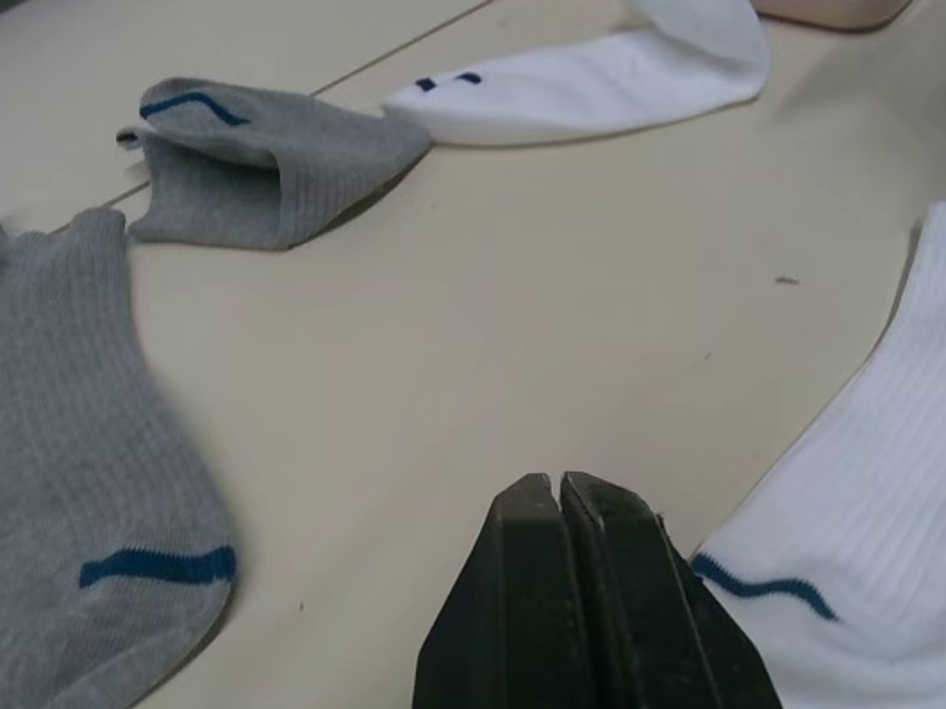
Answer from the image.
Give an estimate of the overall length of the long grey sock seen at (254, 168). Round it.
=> approximately 10cm
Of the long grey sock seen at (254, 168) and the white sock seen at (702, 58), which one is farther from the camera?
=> the white sock
